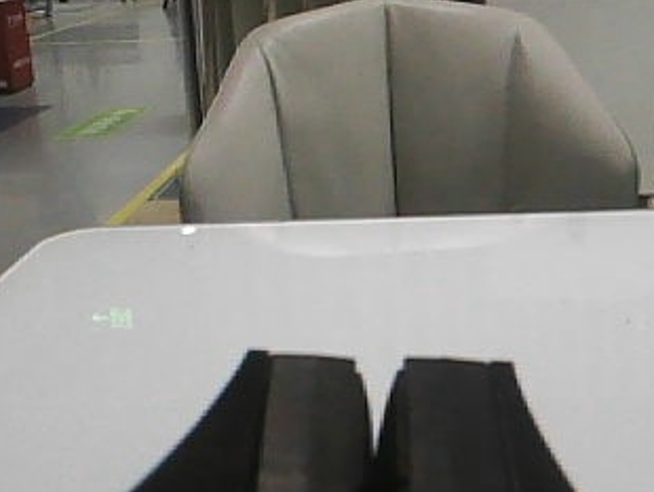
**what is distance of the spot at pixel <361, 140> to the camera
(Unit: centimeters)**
118.6 centimeters or so.

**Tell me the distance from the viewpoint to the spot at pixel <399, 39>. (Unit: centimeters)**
119.4 centimeters or so.

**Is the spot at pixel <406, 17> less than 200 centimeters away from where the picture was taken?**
yes

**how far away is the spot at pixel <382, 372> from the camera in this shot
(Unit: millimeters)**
It's roughly 624 millimeters from the lens.

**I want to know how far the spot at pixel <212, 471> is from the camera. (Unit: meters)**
Its depth is about 0.093 meters.

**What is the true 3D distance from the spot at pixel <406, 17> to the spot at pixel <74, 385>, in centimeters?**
That's roughly 70.1 centimeters.

